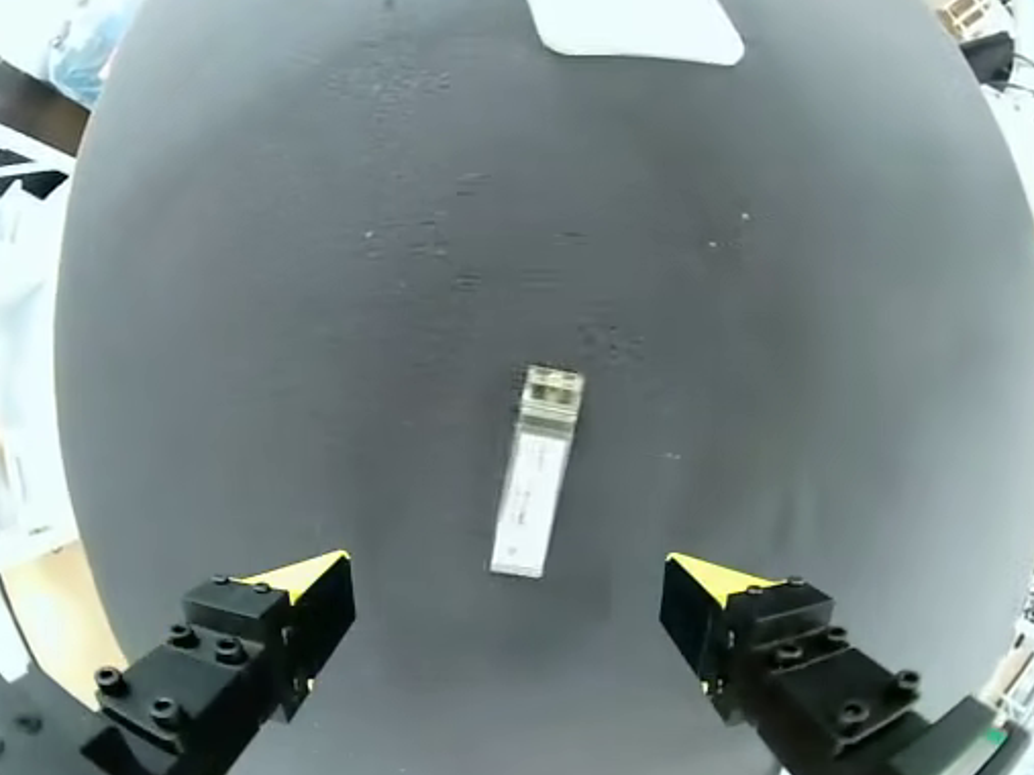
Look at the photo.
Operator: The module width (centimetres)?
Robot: 1.5 cm.
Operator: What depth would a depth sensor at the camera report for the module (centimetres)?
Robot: 11.1 cm.
